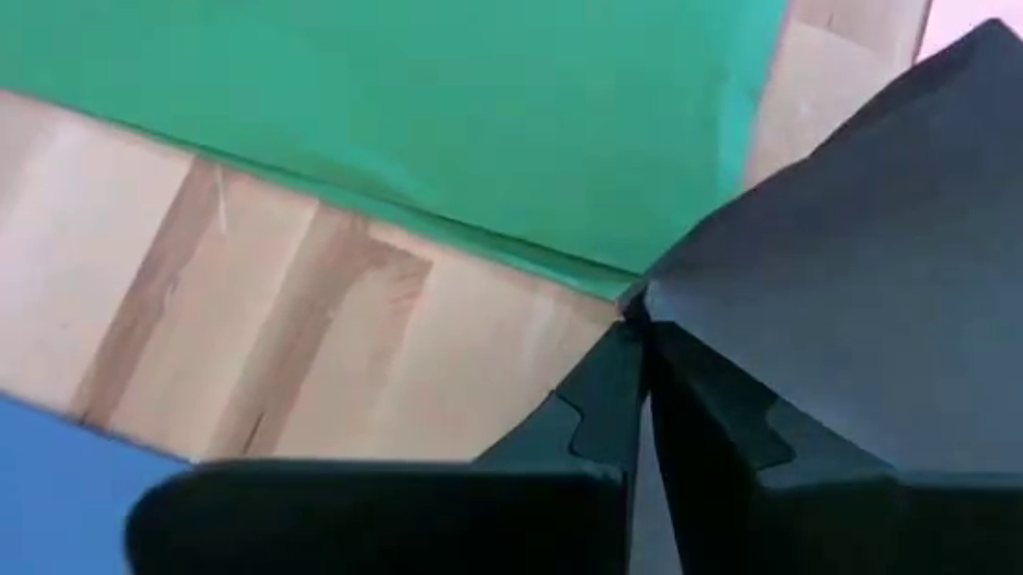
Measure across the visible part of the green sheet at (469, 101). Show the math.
True span ≈ 23.9 cm
Edges: (52, 101), (755, 101)
Span in the image = 755 - 52 = 703 px
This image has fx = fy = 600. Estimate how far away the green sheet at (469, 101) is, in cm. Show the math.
Distance from the camera = focal length * true span / span in the image = 600 * 23.9 / 703 = 20.4 cm
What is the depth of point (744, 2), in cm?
22.6
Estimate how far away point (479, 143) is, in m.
0.208
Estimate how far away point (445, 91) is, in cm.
20.9
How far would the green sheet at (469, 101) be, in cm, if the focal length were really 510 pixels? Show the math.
Distance from the camera = focal length * true span / span in the image = 510 * 23.9 / 703 = 17.3 cm
